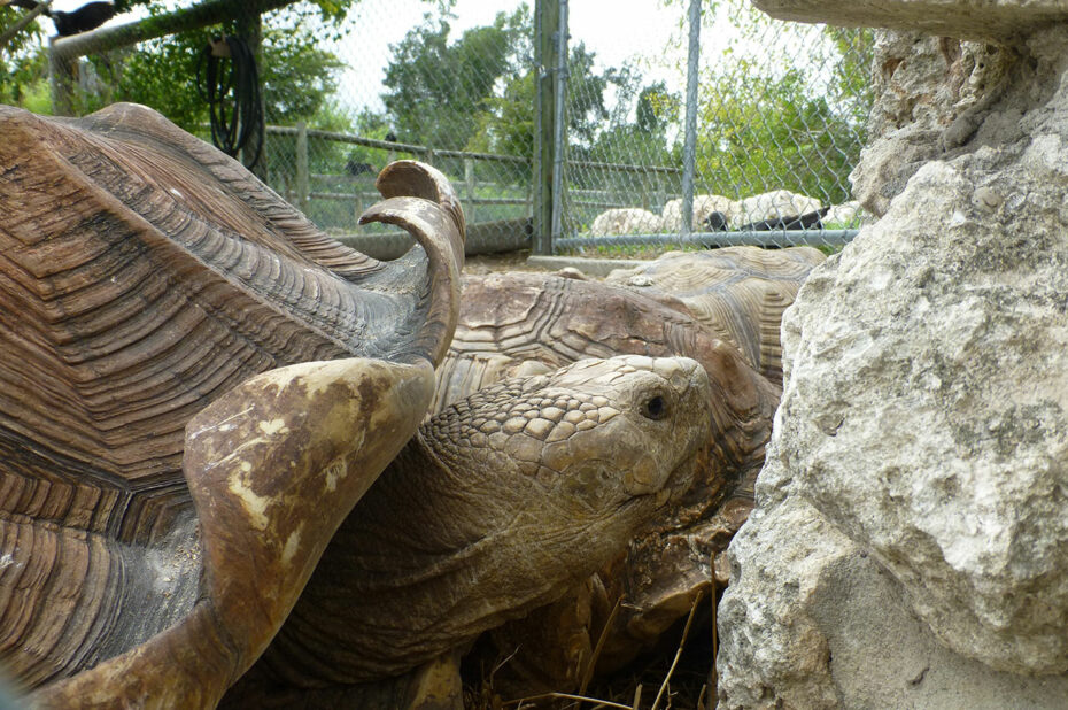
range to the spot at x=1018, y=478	44 inches
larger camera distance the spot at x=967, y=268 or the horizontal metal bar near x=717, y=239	The horizontal metal bar near x=717, y=239
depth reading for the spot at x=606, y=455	60 inches
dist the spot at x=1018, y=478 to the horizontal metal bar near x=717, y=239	104 inches
